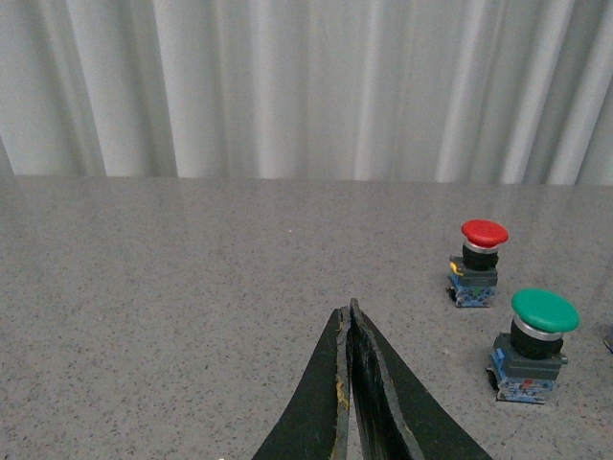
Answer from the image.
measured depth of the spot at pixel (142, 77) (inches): 24.6
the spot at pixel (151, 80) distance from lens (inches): 24.5
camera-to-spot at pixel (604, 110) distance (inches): 23.9
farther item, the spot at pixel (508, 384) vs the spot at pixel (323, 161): spot at pixel (323, 161)
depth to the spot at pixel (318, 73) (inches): 23.6
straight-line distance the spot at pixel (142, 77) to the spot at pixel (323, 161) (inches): 13.0
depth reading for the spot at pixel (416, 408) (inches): 2.6
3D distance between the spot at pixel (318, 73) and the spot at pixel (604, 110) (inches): 18.2
